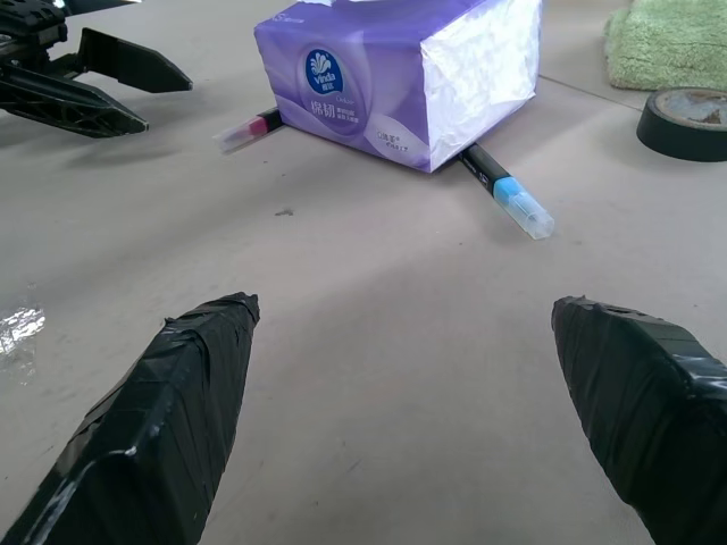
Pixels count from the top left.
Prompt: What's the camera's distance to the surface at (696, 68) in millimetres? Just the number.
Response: 248

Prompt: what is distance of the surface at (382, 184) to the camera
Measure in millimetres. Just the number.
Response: 219

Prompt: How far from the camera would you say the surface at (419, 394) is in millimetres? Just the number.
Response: 133

